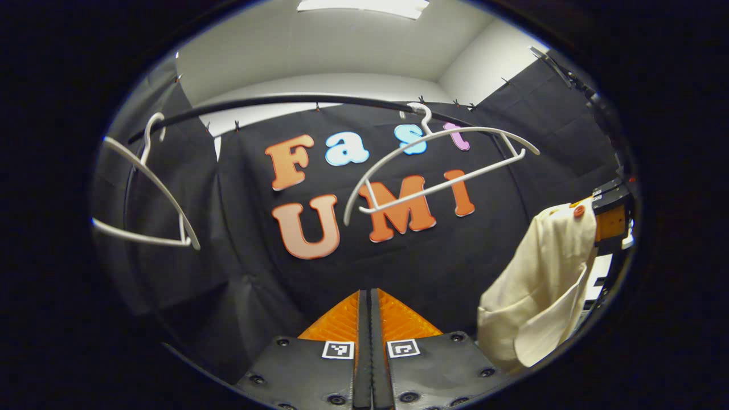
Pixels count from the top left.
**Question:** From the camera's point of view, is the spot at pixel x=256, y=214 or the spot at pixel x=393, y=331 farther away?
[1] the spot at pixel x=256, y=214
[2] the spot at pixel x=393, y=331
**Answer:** [1] the spot at pixel x=256, y=214

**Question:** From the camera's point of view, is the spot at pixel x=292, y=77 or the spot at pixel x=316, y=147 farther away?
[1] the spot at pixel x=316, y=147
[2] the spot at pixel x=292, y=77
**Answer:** [2] the spot at pixel x=292, y=77

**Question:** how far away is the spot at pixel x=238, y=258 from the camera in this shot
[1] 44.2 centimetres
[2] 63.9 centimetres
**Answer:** [2] 63.9 centimetres

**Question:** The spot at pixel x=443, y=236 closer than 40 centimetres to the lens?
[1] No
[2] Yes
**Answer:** [1] No

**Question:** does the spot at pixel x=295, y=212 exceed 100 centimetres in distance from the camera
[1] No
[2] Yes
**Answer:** [1] No

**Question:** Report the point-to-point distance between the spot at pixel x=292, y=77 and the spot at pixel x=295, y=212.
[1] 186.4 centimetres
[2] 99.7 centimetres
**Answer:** [1] 186.4 centimetres

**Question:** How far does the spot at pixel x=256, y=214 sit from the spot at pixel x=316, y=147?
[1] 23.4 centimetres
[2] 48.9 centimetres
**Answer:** [2] 48.9 centimetres

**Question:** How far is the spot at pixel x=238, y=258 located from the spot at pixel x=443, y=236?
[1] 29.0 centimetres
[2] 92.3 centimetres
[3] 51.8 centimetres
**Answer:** [2] 92.3 centimetres

